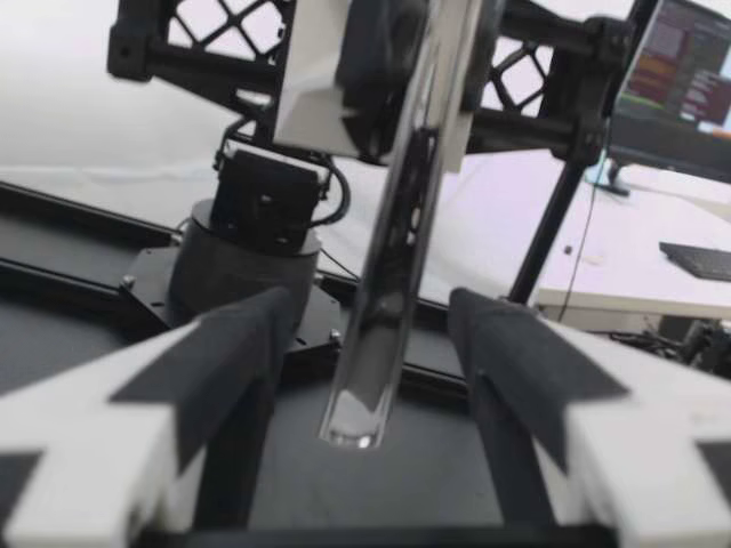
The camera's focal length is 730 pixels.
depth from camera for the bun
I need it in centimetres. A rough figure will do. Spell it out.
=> Not in frame
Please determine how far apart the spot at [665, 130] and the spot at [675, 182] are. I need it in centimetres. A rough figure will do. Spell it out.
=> Forty-five centimetres
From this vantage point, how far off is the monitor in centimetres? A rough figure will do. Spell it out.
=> One hundred forty-nine centimetres
